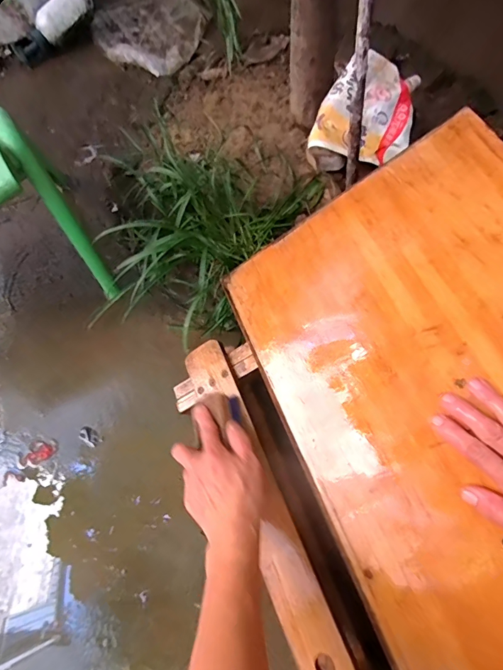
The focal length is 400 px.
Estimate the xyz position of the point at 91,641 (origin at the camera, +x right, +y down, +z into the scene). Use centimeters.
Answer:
(-19.3, 36.9, 46.4)

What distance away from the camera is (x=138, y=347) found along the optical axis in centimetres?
62.2

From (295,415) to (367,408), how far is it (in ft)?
0.259

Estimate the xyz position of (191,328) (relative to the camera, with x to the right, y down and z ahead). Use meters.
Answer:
(-0.095, -0.008, 0.639)

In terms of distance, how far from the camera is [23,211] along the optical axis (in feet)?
2.465

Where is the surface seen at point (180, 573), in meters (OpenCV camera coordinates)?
(-0.091, 0.305, 0.501)

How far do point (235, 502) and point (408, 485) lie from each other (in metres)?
0.172

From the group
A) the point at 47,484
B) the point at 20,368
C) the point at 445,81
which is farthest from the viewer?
the point at 445,81

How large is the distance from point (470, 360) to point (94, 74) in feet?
3.159

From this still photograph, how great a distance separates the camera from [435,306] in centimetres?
42.8

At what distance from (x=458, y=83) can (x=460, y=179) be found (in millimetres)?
465

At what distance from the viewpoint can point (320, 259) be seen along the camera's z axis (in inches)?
19.72

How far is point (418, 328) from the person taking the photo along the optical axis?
43.1cm

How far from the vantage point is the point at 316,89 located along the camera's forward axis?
0.681 metres

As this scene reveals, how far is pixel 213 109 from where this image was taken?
79.2 cm

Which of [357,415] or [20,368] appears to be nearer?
[357,415]

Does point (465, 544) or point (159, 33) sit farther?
point (159, 33)

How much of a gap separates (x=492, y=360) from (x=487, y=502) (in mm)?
130

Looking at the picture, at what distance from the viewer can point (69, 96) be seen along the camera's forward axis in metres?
0.887

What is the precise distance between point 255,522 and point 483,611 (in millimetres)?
207

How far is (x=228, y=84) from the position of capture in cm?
82.2

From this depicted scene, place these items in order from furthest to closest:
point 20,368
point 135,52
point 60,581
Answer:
1. point 135,52
2. point 20,368
3. point 60,581

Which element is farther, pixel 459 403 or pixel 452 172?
pixel 452 172
